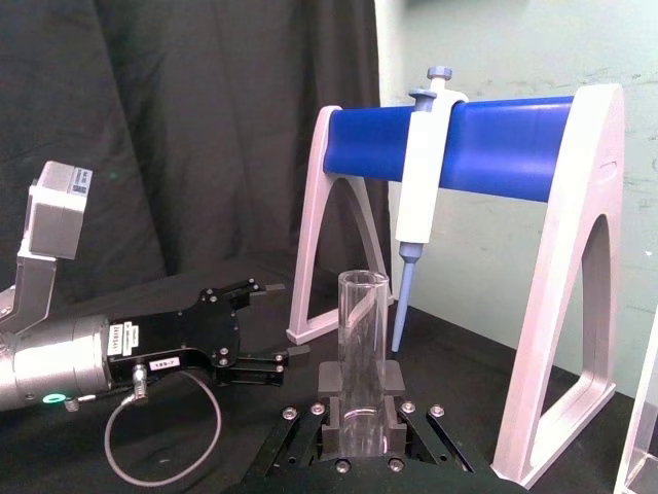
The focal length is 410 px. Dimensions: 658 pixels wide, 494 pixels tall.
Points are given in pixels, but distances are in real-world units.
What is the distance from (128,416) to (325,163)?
33.4 centimetres

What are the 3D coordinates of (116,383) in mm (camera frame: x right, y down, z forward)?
(-160, 102, 303)

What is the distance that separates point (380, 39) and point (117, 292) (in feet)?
2.306

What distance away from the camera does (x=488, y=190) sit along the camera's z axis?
302mm

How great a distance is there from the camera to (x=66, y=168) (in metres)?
0.227

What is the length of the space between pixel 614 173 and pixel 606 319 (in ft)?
0.430

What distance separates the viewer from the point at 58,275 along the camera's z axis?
0.633 meters

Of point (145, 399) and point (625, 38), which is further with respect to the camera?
point (625, 38)

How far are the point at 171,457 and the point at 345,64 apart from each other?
0.714 meters

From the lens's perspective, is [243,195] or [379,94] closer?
[243,195]

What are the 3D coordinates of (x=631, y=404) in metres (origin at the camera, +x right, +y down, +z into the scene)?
(0.279, 0.145, 0.369)

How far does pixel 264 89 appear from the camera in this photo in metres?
0.739

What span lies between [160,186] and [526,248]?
663 millimetres

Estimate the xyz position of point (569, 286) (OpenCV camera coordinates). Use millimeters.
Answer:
(155, 25, 258)

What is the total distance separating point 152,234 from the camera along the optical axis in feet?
2.293

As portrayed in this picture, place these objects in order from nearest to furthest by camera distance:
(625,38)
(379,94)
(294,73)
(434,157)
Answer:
1. (434,157)
2. (625,38)
3. (294,73)
4. (379,94)

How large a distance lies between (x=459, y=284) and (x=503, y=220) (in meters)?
0.188

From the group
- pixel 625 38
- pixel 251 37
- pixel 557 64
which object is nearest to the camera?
pixel 625 38

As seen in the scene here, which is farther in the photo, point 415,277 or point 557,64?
point 415,277

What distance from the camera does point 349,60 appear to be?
786 millimetres

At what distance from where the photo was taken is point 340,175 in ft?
1.567

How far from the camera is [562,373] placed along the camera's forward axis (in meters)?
0.413

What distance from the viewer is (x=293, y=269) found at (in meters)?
0.727
